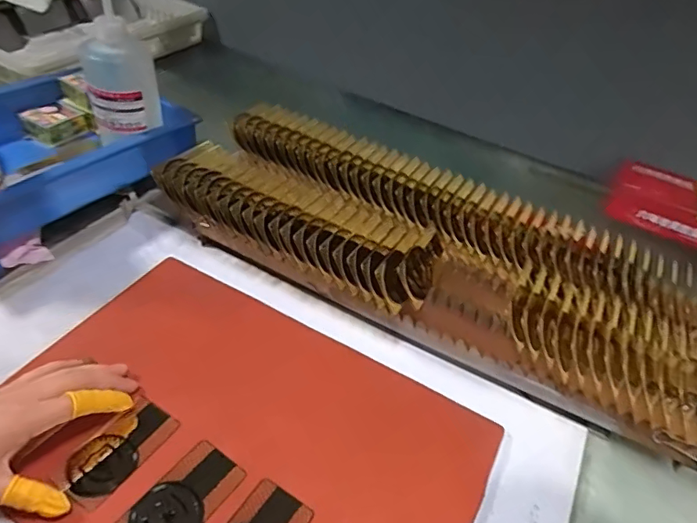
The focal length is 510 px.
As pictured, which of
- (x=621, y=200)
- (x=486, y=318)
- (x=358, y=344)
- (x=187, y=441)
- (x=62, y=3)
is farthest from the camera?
(x=62, y=3)

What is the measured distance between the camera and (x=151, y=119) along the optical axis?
66.9cm

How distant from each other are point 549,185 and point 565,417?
0.520 m

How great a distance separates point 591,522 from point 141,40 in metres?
1.186

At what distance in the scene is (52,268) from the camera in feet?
1.920

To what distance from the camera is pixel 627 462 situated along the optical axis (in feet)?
1.554

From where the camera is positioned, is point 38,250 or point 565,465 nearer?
point 565,465

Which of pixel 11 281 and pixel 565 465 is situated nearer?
pixel 565 465

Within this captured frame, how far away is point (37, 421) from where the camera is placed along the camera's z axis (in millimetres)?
379

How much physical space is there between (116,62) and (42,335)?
34.2cm

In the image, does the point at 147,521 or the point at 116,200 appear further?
the point at 116,200

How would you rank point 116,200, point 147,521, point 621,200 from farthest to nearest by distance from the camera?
point 621,200 → point 116,200 → point 147,521

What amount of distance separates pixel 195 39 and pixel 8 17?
44.0cm

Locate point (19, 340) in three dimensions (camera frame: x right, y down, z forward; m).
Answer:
(-0.319, 0.077, 0.511)

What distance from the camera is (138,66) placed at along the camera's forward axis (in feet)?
2.137

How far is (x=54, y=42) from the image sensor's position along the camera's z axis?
1196 mm

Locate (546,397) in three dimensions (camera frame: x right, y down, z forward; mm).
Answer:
(189, 129, 483)

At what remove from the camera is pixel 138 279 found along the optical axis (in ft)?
1.882

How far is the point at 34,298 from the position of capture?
53.9cm

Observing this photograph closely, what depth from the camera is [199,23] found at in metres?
1.210

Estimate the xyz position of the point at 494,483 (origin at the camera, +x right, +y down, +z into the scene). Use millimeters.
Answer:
(125, 190, 436)

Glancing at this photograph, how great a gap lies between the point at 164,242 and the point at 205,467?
317mm

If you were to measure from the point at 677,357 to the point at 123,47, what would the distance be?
26.96 inches
